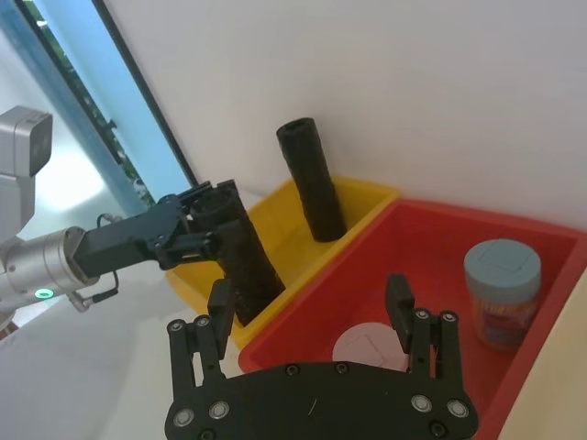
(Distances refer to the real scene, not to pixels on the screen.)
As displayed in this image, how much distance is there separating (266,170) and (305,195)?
7.27 inches

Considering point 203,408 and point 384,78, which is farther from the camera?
point 384,78

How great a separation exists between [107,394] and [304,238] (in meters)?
0.297

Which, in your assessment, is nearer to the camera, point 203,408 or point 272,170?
point 203,408

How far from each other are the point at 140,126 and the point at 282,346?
1057 mm

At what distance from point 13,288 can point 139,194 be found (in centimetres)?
176.9

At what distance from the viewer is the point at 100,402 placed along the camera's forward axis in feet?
1.278

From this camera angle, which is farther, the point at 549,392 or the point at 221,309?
the point at 549,392

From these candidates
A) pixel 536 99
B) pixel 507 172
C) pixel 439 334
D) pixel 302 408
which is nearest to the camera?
pixel 302 408

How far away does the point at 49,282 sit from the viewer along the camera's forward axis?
313mm

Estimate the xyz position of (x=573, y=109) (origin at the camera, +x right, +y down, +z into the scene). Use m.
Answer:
(0.196, -0.078, 0.252)

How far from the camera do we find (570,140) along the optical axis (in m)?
0.265

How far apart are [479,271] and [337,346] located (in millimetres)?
116

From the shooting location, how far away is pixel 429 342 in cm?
13.9

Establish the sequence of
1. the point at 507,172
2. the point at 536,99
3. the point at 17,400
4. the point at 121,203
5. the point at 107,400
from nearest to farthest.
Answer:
the point at 536,99 < the point at 507,172 < the point at 107,400 < the point at 17,400 < the point at 121,203

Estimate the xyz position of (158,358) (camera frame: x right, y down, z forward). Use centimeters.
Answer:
(-15.7, 15.9, 41.0)

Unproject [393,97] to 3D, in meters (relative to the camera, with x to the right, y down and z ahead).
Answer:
(0.096, -0.120, 0.350)

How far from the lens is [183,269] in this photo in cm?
42.6

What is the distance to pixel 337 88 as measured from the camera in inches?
15.52

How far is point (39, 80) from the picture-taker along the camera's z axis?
160.0 cm

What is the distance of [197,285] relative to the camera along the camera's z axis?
436 mm

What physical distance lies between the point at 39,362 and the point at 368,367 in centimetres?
53.6

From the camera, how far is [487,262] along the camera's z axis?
26.2 centimetres
